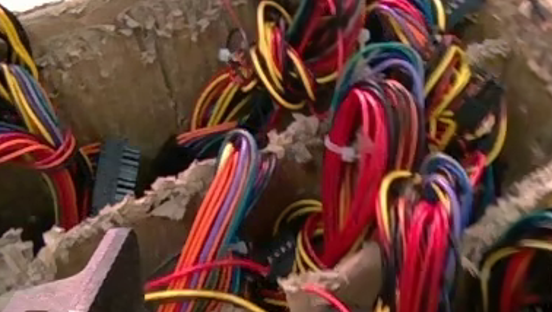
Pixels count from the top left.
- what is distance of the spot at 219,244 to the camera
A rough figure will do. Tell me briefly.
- About 22 cm.
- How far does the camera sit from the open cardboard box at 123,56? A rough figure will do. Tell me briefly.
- Approximately 30 cm.
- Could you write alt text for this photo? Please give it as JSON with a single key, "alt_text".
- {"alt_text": "Bundles of colourful wires packed between torn, rough-edged cardboard dividers, with a grey piece poking in at the lower left."}
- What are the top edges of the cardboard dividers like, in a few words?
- Torn, ragged and flaky
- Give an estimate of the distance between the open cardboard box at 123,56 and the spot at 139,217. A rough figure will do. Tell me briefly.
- About 9 cm apart.
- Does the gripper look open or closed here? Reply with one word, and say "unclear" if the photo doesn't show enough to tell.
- Unclear
